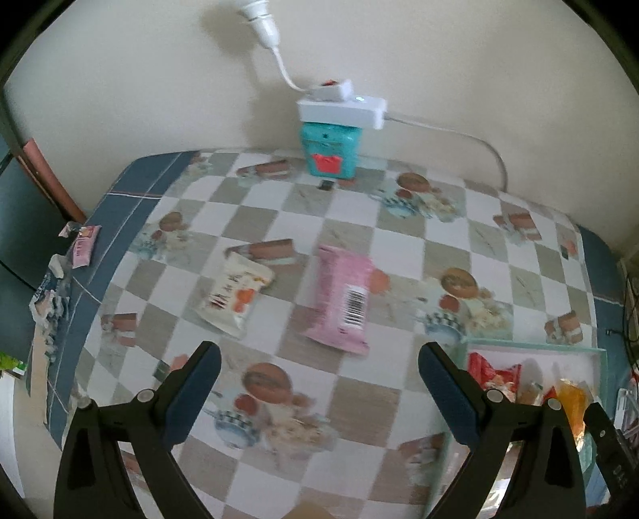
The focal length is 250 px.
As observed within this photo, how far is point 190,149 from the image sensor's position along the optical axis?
469 mm

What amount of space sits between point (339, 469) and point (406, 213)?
0.317m

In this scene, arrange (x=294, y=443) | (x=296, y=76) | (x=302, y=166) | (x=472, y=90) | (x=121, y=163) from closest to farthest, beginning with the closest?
(x=294, y=443) → (x=472, y=90) → (x=296, y=76) → (x=302, y=166) → (x=121, y=163)

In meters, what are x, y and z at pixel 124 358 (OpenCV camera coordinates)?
(-0.262, 0.127, 0.234)

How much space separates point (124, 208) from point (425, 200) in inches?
22.51

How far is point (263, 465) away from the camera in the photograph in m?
0.172

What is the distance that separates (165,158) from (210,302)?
443mm

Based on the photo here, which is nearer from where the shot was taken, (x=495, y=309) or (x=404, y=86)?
(x=495, y=309)

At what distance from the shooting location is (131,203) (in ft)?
1.310

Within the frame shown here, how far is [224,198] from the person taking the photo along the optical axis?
0.364 metres

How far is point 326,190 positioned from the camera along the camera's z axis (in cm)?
35.4

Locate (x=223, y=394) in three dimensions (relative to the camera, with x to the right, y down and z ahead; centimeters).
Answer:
(-9.9, 13.8, 21.4)

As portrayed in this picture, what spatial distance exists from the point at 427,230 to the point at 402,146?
154mm

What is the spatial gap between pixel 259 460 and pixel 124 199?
22.08 inches

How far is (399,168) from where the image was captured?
370 mm

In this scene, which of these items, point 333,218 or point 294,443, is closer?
point 294,443

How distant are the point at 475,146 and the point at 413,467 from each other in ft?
1.422

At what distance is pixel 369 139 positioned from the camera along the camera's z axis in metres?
0.365

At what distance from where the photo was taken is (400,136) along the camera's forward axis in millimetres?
341

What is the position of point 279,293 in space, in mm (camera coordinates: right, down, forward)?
(-44, 37, 272)

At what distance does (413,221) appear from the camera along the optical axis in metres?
0.312

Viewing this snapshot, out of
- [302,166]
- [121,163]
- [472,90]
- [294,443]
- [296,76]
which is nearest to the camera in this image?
[294,443]

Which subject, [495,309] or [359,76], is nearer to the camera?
[495,309]
